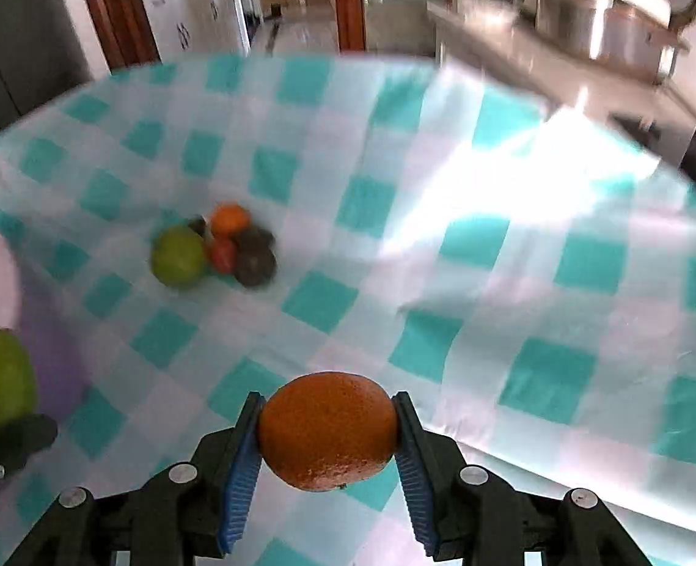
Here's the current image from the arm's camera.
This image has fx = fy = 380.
Check the photo: how much farther is the spot at [210, 121] than the spot at [174, 422]? A rough figure will do. 5 inches
Distance of the spot at [174, 422] relative to the spot at [228, 290]? A rough figure will do. 6 inches
How much distance separates the camera from the spot at [390, 71]? A rough figure will do. 13 inches
For this image, determine the depth of the spot at [101, 443]. A rough figure will do. 10 inches
If you measured straight from the spot at [206, 0] to the spot at [101, 443] with a ruler, what would you get? A rough figure will do. 95 inches
Let me know the depth of the spot at [228, 290]. A rough figure will do. 14 inches
What is the direct line distance between the spot at [501, 14] and the spot at [390, 71]? A rough figure will do. 25 inches
What distance is the spot at [501, 14] from the camera at? A rough figure will do. 26 inches
